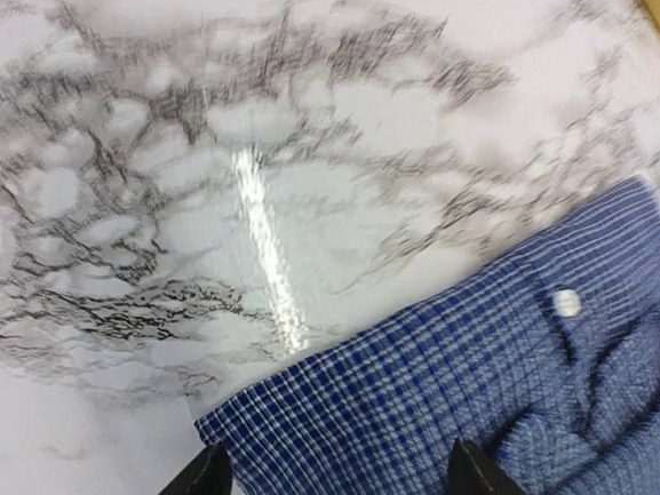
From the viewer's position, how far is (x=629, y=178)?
0.208 m

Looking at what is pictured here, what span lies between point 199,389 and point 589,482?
0.605 feet

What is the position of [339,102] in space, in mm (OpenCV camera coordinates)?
(4, -68, 171)

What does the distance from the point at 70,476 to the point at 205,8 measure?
0.732ft

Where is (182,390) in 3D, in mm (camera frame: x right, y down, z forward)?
(-57, 55, 135)

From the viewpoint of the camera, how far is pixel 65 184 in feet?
0.440

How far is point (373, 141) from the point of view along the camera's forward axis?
0.173 metres

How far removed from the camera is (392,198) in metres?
0.170

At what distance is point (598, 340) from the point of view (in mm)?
150

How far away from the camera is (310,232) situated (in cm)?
15.8

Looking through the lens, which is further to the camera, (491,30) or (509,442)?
(491,30)

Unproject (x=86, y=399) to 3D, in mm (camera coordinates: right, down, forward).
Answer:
(-97, 59, 123)

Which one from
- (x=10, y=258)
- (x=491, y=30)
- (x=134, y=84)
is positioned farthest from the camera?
(x=491, y=30)

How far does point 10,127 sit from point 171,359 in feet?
0.428

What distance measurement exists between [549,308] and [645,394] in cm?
9.4

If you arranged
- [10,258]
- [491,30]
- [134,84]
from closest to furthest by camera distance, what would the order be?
1. [10,258]
2. [134,84]
3. [491,30]

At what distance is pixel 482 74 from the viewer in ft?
0.656

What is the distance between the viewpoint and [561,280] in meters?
0.151

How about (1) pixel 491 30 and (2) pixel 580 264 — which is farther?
(1) pixel 491 30

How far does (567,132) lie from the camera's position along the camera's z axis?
0.214 m

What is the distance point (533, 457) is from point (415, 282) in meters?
0.096

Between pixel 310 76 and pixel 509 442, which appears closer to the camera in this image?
pixel 509 442

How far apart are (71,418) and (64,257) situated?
6.5 cm
